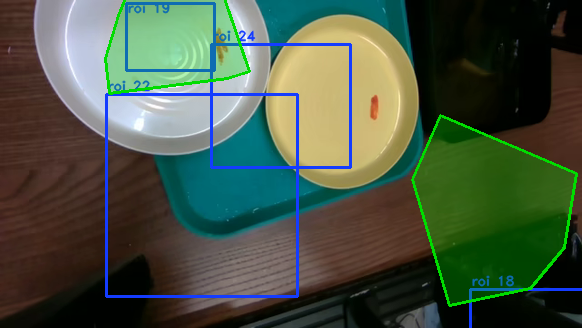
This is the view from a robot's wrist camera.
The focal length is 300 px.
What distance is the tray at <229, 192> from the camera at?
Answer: 12.5 inches
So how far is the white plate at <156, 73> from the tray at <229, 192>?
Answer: 5.4 inches
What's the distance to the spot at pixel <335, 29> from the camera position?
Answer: 12.5 inches
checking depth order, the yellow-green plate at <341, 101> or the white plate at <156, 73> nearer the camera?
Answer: the white plate
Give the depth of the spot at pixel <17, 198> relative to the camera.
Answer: 10.3 inches
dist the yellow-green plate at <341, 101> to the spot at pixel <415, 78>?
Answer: 3.5 inches
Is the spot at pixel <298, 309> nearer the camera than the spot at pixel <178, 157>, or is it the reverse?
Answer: the spot at pixel <178, 157>
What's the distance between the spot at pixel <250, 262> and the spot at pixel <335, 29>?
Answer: 10.9 inches
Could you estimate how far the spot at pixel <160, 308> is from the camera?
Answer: 12.4 inches
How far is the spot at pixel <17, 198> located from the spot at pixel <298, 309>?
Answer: 11.9 inches
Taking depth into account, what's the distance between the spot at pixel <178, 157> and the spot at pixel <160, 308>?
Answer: 6.5 inches
